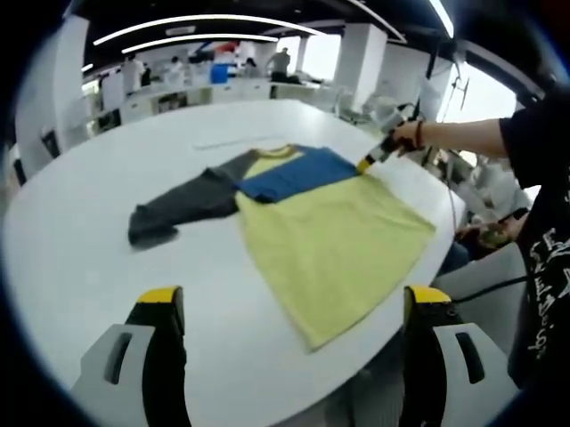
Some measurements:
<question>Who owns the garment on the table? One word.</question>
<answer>Unknown</answer>
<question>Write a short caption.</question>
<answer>Garment spread on a white table</answer>
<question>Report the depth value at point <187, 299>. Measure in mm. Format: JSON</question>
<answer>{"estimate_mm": 183}</answer>
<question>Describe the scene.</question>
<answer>A garment with a yellow body, a blue section and dark grey sleeve is spread on a large white table, with the gripper's jaws in the foreground. On the right, a person in a dark top with white lettering reaches over the table, holding a device that touches the garment. Behind them is a bright office-like room with desks, people and long ceiling lights.</answer>
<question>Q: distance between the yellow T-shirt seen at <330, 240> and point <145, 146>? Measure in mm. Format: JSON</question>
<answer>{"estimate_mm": 614}</answer>
